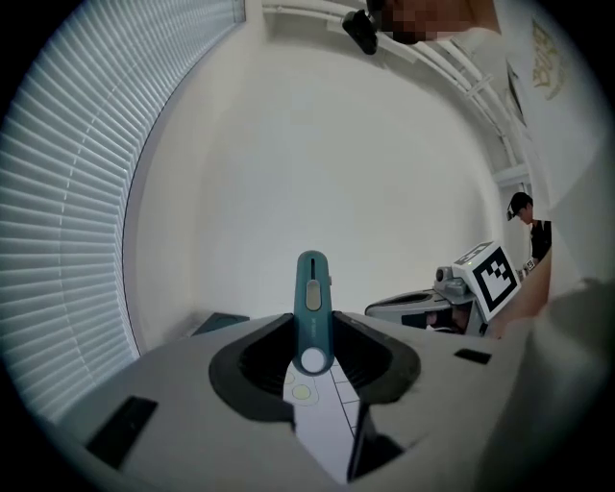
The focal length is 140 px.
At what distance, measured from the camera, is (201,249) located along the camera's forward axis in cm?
49.0

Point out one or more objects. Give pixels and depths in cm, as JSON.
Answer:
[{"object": "knife", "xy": [312, 306], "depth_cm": 10.7}]

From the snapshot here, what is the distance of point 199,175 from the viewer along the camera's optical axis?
1.541 feet

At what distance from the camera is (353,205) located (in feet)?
1.92

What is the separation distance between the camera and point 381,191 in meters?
0.61

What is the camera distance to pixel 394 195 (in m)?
0.62

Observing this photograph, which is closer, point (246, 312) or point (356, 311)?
point (246, 312)

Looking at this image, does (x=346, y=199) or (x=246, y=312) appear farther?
(x=346, y=199)

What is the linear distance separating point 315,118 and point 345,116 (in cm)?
16.8

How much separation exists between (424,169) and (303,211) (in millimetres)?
781

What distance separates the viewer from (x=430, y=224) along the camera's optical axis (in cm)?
65.7

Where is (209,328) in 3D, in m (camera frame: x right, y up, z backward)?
(-0.333, -0.280, -0.395)

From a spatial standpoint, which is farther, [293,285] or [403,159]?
[403,159]

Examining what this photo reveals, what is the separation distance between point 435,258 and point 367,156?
26.16 inches

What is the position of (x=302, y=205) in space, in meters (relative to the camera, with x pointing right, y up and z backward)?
(-0.025, 0.158, -0.555)

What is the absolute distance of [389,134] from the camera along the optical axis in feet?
2.08

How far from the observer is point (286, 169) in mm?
548

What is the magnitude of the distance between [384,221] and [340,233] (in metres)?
0.23
